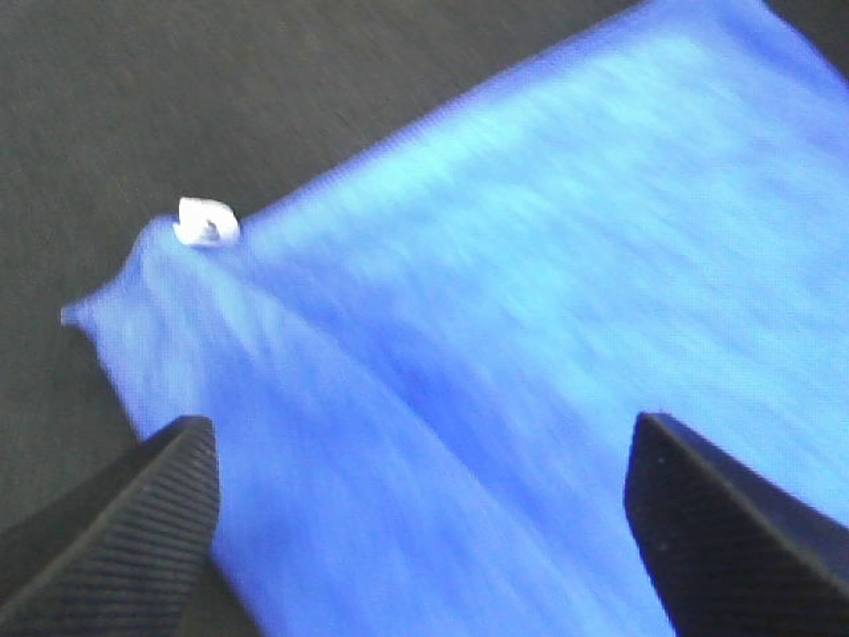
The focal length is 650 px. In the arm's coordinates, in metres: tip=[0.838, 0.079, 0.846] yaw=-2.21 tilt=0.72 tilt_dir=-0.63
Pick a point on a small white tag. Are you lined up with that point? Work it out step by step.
Small white tag: pixel (206, 220)
Where the gripper would land if lowered vertically: (415, 495)
Error right in the picture ≈ -0.078 m
Error up in the picture ≈ 0.095 m
Picture right, in the arm's axes = (cos(yaw), sin(yaw)) = (cos(-2.21), sin(-2.21)) = (-0.597, -0.803)
Picture up, in the arm's axes = (-sin(yaw), cos(yaw)) = (0.803, -0.597)
Move = error right × picture right + error up × picture up = -0.078 × (-0.597, -0.803) + 0.095 × (0.803, -0.597) = (0.123, 0.006) m
New position = tip + move = (0.838, 0.079) + (0.123, 0.006) = (0.961, 0.085) m
Distance to move = √(0.123² + 0.006²) = 0.123 m
Lined up (within 0.02 m)? 0.123 ≥ 0.02, so no
